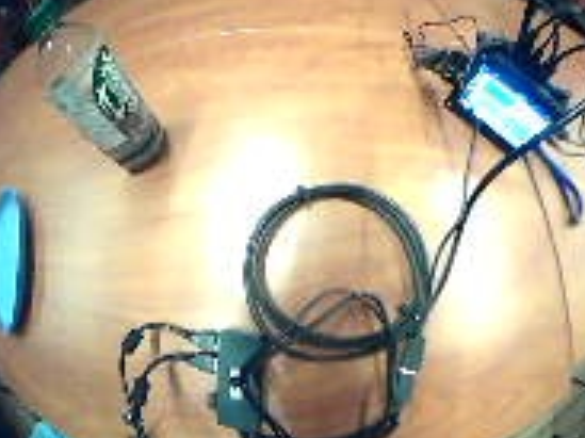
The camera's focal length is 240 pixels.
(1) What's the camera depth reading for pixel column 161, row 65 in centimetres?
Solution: 31.4 cm
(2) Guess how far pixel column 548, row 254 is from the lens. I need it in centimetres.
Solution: 18.3 cm
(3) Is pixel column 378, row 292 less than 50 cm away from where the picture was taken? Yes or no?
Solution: yes
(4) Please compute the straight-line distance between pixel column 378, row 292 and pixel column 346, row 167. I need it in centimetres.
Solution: 12.8 cm
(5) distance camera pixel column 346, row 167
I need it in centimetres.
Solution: 24.1 cm
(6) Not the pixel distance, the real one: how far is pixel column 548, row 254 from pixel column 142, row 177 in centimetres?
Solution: 49.5 cm
